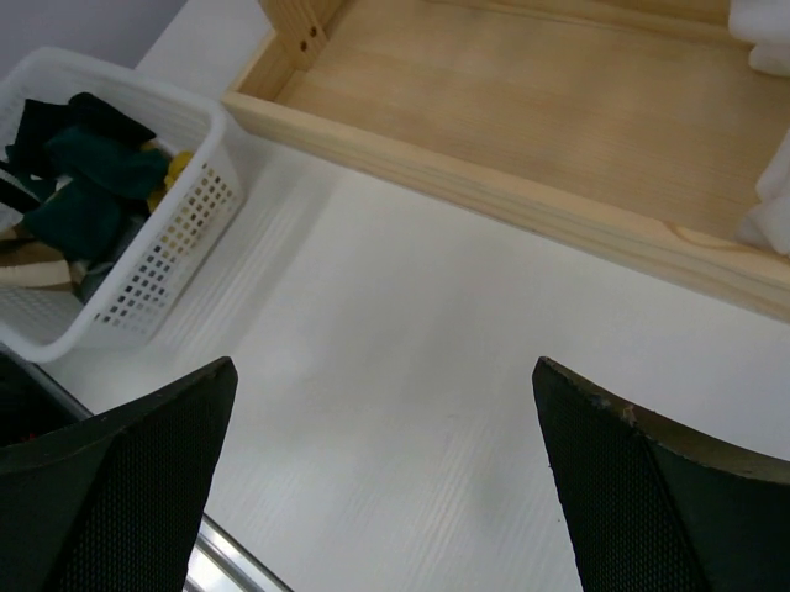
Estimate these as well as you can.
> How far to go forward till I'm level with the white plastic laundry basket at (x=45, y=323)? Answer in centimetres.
18.3 cm.
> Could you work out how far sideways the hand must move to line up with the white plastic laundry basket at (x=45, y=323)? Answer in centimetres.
That's 31.3 cm left.
